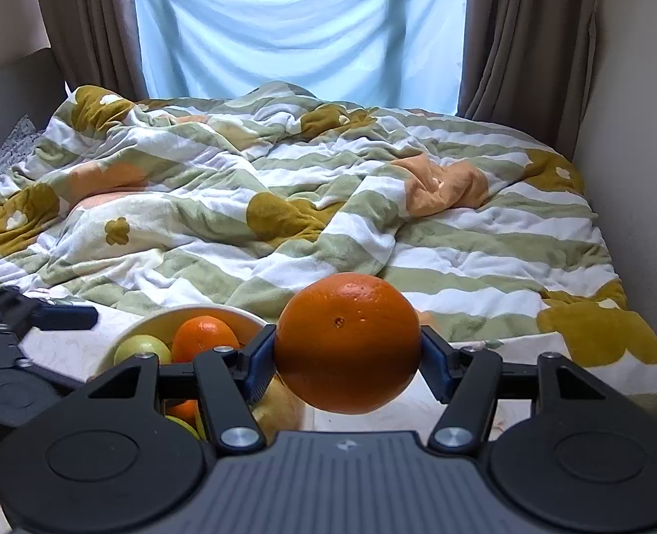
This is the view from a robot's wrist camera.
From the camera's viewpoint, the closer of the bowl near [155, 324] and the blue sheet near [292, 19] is the bowl.
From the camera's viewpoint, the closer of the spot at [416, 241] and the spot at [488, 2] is the spot at [416, 241].
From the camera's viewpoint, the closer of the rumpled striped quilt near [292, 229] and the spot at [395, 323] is the spot at [395, 323].
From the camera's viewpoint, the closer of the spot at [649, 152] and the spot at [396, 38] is the spot at [649, 152].
